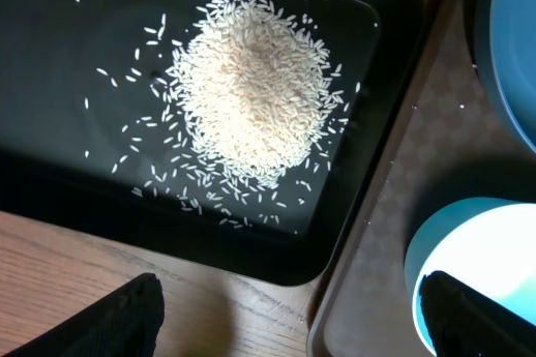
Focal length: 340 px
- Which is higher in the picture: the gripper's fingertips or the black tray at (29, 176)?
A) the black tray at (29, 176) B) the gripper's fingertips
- A
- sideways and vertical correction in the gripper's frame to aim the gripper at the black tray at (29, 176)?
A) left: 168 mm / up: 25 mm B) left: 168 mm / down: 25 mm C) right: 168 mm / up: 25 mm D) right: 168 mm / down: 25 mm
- B
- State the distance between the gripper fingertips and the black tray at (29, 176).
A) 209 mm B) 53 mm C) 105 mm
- A
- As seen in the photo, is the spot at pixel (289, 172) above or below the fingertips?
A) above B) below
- A
